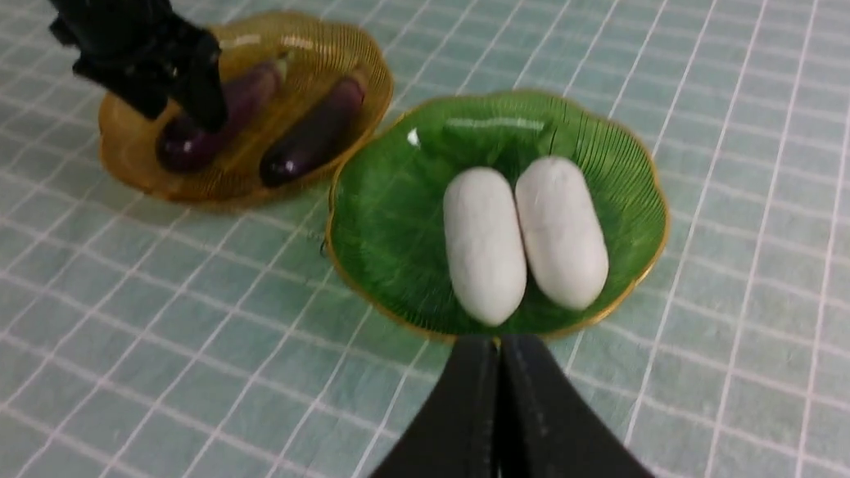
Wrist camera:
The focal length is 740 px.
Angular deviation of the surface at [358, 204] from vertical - 37°
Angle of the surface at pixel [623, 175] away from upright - 37°
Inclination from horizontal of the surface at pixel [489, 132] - 37°
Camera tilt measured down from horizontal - 48°
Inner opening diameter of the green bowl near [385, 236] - 0.232 meters
